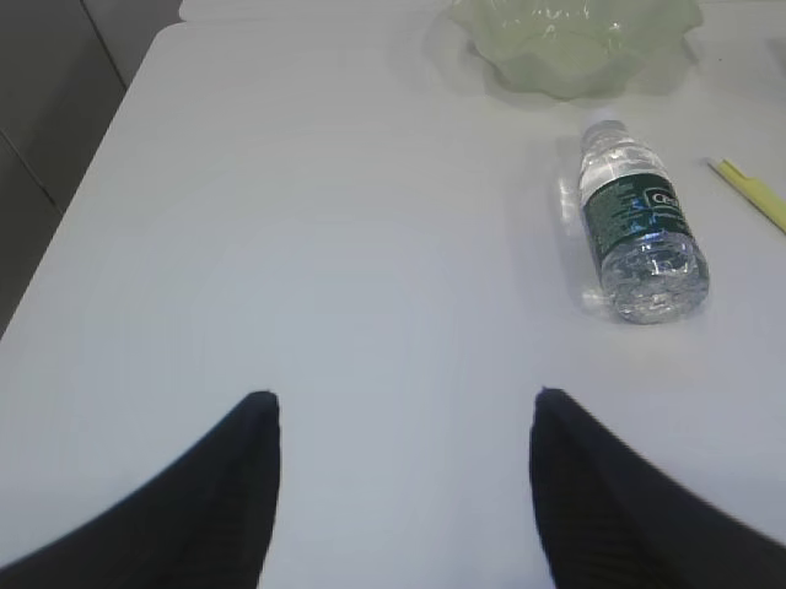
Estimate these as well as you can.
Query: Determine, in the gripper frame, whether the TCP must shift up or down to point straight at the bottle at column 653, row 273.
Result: Down.
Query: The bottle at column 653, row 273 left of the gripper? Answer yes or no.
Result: No.
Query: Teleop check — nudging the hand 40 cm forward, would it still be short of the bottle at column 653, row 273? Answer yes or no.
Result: No.
